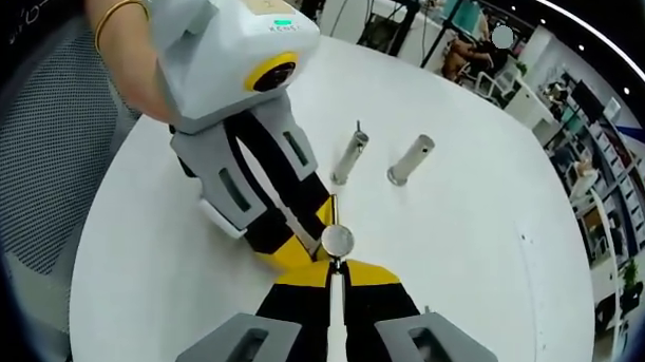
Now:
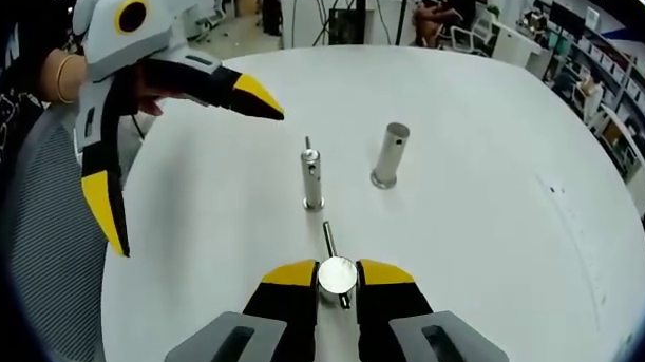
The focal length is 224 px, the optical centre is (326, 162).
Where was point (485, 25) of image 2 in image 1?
[508, 79]
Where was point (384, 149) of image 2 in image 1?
[411, 152]
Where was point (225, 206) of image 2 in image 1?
hidden
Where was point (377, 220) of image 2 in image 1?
[385, 207]
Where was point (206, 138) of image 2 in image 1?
hidden
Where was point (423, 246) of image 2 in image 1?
[416, 240]
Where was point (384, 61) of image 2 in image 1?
[415, 81]
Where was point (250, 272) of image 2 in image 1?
hidden
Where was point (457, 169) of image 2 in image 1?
[454, 191]
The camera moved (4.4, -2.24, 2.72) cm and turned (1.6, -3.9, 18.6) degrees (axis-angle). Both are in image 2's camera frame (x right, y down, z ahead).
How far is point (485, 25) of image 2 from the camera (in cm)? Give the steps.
In image 1: (508, 79)
Lens distortion: too large to triangulate
Depth by eye ≈ 226.1 cm
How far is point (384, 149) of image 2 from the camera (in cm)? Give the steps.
In image 1: (411, 152)
Lens distortion: small
Corrected for the turn = (411, 152) rotated by (-1.6, 3.9, -18.6) degrees = (422, 128)
Disparity in x = 422 − 384 = 38 px
Pixels from centre = 422 − 326 = 96 px
Depth = (focal length × move right − pixels from centre × move ahead) / disparity = (224 × 4.4 − 96 × 2.72) / 38 = (985.6 − 261.12) / 38 = 724.48 / 38 = 19.1 cm
